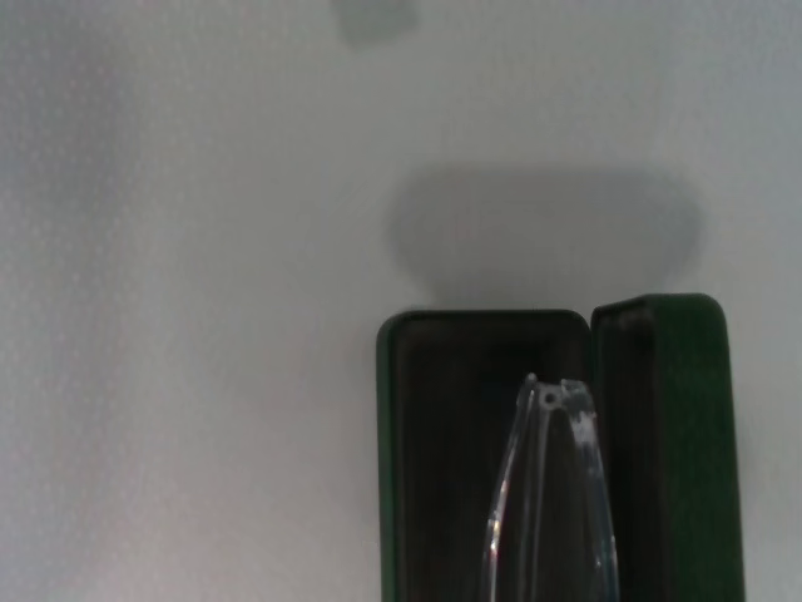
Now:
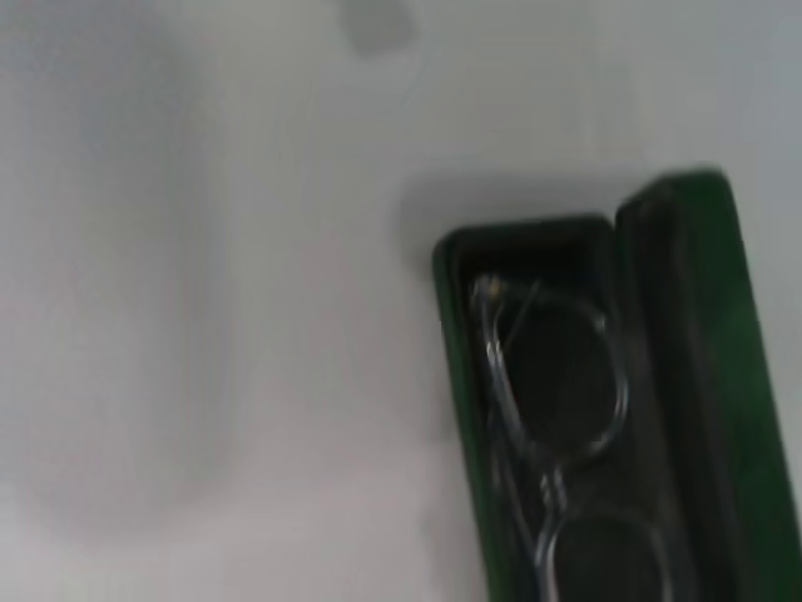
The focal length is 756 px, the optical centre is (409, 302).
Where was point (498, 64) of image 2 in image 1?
[481, 124]
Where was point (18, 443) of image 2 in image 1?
out of view
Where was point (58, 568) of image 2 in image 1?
out of view
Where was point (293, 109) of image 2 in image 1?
[237, 151]
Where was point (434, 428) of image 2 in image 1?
[356, 537]
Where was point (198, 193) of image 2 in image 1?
[110, 238]
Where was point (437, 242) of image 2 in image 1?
[384, 324]
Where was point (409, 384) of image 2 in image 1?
[333, 483]
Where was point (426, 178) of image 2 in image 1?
[383, 246]
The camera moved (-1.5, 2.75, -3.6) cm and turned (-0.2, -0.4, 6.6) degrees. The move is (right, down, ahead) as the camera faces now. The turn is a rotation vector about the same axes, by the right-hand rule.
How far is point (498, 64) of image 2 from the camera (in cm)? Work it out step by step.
In image 1: (481, 124)
Lens distortion: small
Without the rotation = (481, 124) rotated by (0.2, 0.4, -6.6) degrees = (465, 114)
Parallax in y = 114 - 64 = 50 px
Pixels from centre = 114 - 302 = -188 px
Depth = (focal length * move down - pixels from centre * move ahead) / parallax = (756 * 2.75 - (-188) * (-3.6)) / 50 = (2079 - 676.8) / 50 = 1402.2 / 50 = 28.0 cm
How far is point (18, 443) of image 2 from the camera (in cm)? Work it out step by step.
In image 1: out of view, so can't triangulate
Estimated depth ≈ 23.2 cm
